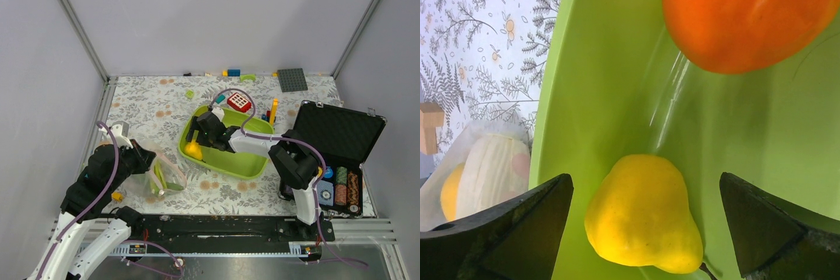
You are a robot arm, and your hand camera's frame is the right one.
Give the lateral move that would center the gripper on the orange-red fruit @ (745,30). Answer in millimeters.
Right by 41 millimeters.
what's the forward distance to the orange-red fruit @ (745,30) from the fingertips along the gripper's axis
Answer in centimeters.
2.2 centimeters.
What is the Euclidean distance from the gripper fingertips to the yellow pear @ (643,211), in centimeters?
1.9 centimeters.
